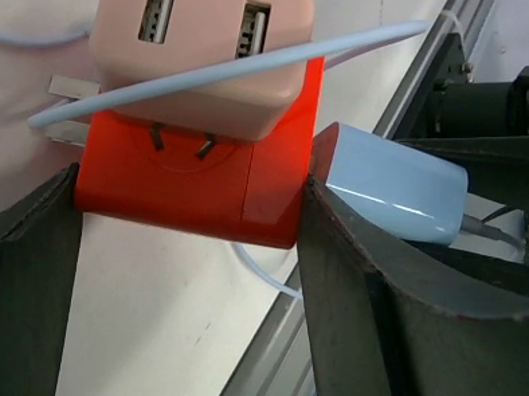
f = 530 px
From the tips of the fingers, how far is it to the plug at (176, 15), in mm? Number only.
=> 57
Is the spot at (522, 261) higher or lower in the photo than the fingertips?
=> lower
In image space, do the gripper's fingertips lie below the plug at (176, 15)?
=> yes
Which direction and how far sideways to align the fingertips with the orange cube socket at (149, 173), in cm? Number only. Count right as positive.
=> -1.0
